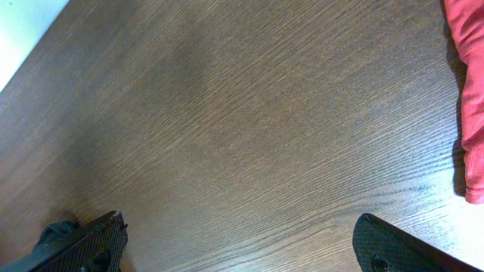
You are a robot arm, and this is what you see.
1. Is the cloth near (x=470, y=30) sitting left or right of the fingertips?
right
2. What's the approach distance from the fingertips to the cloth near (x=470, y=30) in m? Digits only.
0.144
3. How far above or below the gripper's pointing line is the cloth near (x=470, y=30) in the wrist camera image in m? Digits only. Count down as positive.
-0.066
